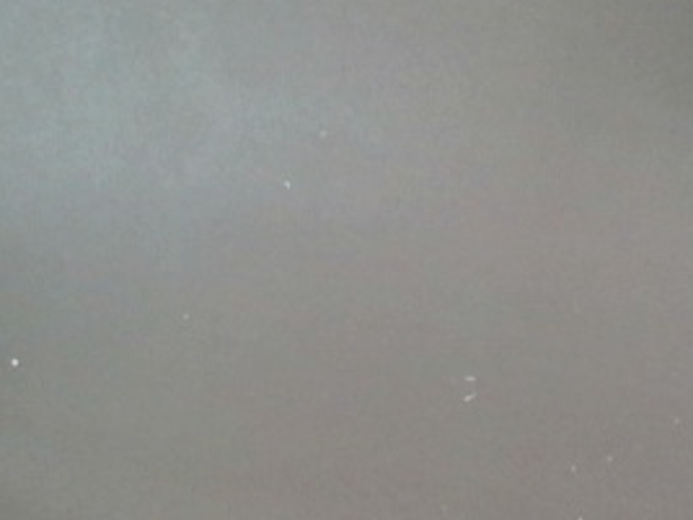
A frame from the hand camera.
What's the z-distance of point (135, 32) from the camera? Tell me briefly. Depth: 60.4cm.
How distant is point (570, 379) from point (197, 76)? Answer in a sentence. My estimate is 27.0cm.
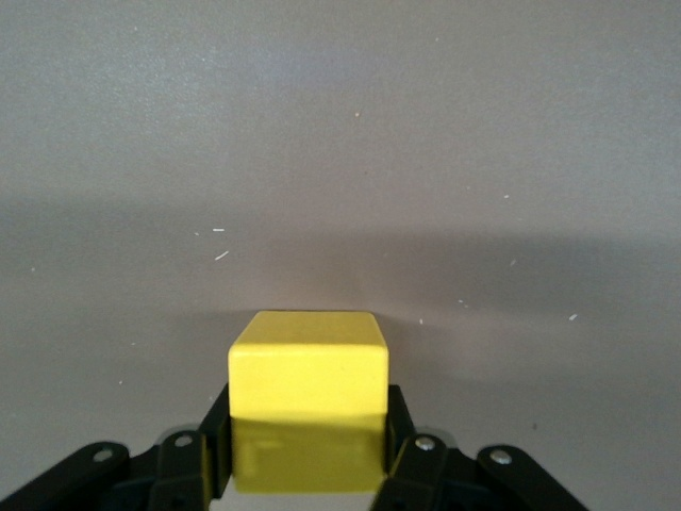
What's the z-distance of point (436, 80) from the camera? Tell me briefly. Depth: 15.4cm.
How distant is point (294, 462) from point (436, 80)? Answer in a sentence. My estimate is 14.4cm.
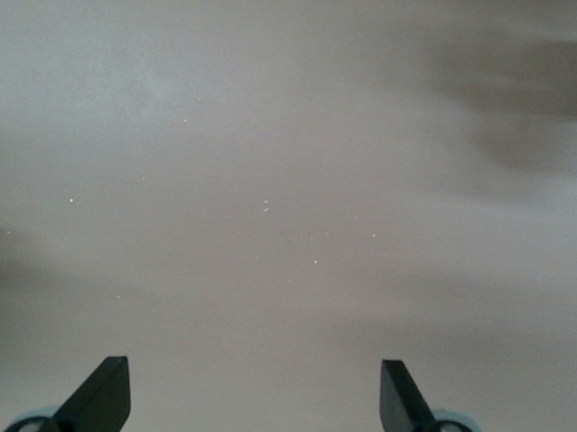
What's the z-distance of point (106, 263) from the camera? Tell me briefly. Depth: 59.2cm.
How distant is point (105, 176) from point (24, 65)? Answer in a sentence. My estimate is 17.9cm.
